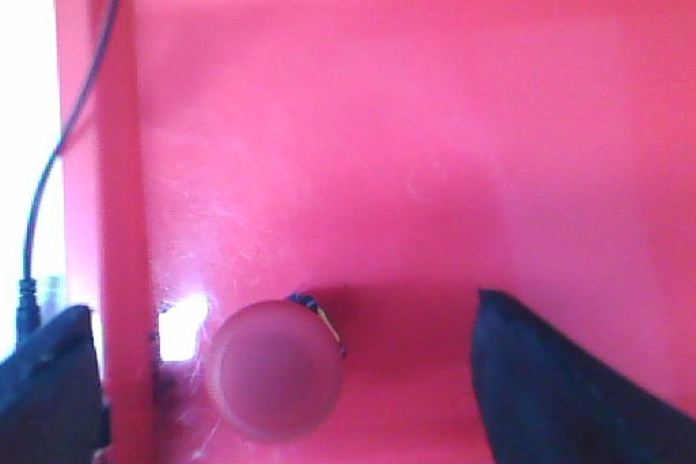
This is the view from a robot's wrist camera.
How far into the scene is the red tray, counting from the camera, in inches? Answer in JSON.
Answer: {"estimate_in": 10.7}
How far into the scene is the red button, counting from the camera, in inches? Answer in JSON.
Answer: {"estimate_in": 7.2}
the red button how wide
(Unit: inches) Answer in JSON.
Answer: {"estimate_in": 1.5}
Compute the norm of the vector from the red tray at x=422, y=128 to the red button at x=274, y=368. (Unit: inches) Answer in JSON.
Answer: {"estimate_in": 5.0}
